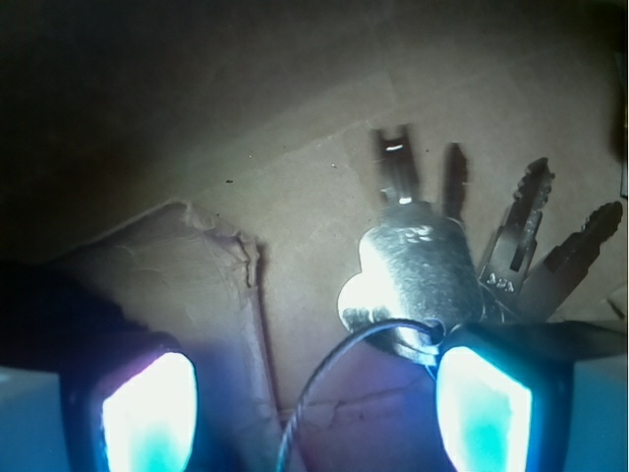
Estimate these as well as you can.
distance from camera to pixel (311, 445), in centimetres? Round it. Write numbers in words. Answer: Seven centimetres.
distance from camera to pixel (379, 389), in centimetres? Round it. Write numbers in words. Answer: Seven centimetres.
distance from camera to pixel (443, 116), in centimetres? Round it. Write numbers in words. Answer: Eight centimetres.
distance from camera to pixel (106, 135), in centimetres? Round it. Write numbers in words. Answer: Eight centimetres.
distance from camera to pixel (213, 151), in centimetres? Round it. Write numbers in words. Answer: Eight centimetres.
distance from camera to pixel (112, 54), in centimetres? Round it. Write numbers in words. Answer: Seven centimetres.
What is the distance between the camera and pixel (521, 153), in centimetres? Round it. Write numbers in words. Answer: Eight centimetres.
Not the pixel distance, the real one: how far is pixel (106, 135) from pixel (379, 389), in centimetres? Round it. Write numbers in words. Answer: Nine centimetres.
